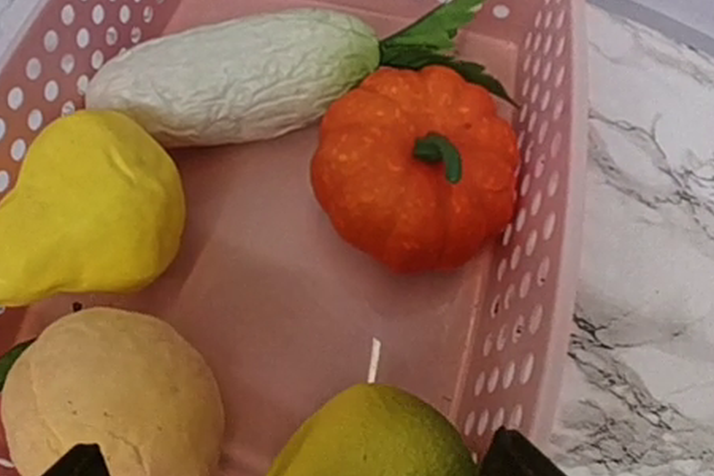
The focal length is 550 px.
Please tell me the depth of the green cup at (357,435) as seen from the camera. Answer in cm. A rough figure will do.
Not found.
Give the pixel coordinates of the white radish.
(234,73)
From the jaws, how far left or right is the pink basket at (535,137)? Answer in cm. A rough figure will do.
right by 10
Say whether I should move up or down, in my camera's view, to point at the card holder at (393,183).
Not in frame.
